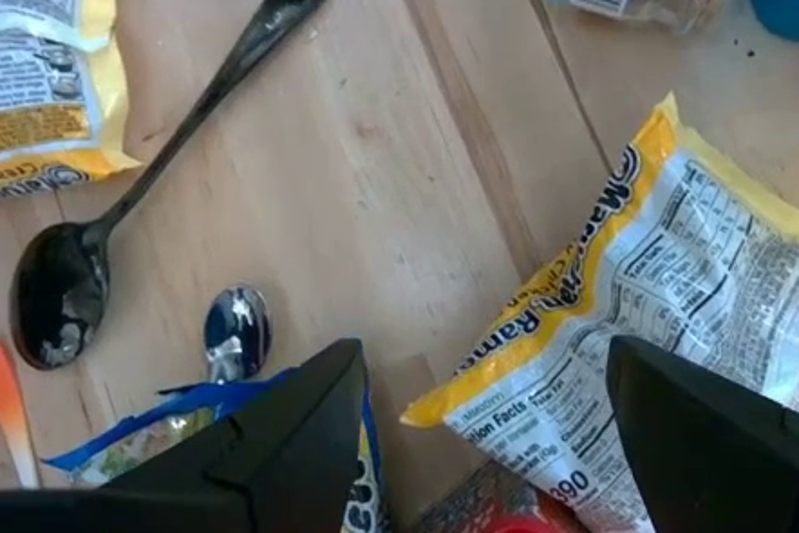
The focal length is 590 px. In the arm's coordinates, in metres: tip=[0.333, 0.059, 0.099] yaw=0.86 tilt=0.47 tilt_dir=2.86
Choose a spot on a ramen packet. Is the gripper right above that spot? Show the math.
Ramen packet: at (700, 270)
Where the gripper would land: (526, 345)
Offset right in the image ≈ 0.050 m
Offset up in the image ≈ 0.022 m
Image right, in the arm's axes = (cos(yaw), sin(yaw)) = (cos(0.86), sin(0.86)) = (0.652, 0.758)
Image up, in the arm's axes = (-sin(yaw), cos(yaw)) = (-0.758, 0.652)
Move = offset right × image right + offset up × image up = 0.050 × (0.652, 0.758) + 0.022 × (-0.758, 0.652) = (0.016, 0.052) m
New position = tip + move = (0.333, 0.059) + (0.016, 0.052) = (0.349, 0.111) m
Distance to move = √(0.016² + 0.052²) = 0.054 m
Lined up (within 0.02 m)? 0.054 ≥ 0.02, so no
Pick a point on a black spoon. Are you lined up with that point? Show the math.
Black spoon: at (60, 273)
Where the gripper would land: (526, 345)
Offset right in the image ≈ -0.183 m
Offset up in the image ≈ 0.024 m
Image right, in the arm's axes = (cos(yaw), sin(yaw)) = (cos(0.86), sin(0.86)) = (0.652, 0.758)
Image up, in the arm's axes = (-sin(yaw), cos(yaw)) = (-0.758, 0.652)
Move = offset right × image right + offset up × image up = -0.183 × (0.652, 0.758) + 0.024 × (-0.758, 0.652) = (-0.138, -0.123) m
New position = tip + move = (0.333, 0.059) + (-0.138, -0.123) = (0.195, -0.064) m
Distance to move = √((-0.138)² + (-0.123)²) = 0.185 m
Lined up (within 0.02 m)? 0.185 ≥ 0.02, so no
